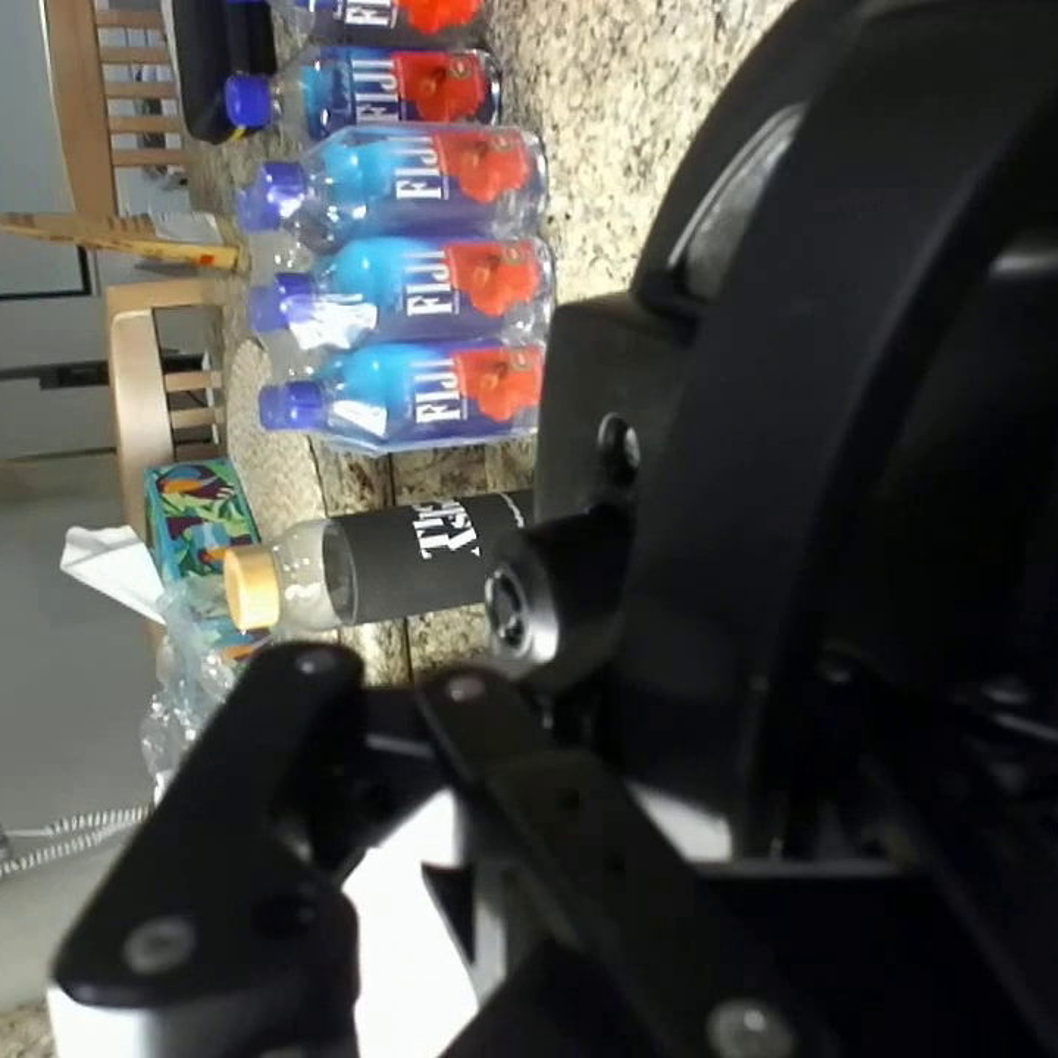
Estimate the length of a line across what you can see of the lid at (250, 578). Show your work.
Physical span ≈ 5.0 cm
Opposite edges: (246, 545), (258, 628)
Apparent span = √((258 − 246)² + (628 − 545)²) = 84 px
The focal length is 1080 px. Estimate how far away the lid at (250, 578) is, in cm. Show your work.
Distance = focal length × physical span ÷ apparent span = 1080 × 5.0 ÷ 84 = 64.3 cm
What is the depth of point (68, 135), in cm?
137.9
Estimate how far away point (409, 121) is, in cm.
69.8
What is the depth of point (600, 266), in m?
0.645
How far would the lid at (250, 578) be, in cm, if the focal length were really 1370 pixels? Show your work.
Distance = focal length × physical span ÷ apparent span = 1370 × 5.0 ÷ 84 = 81.5 cm
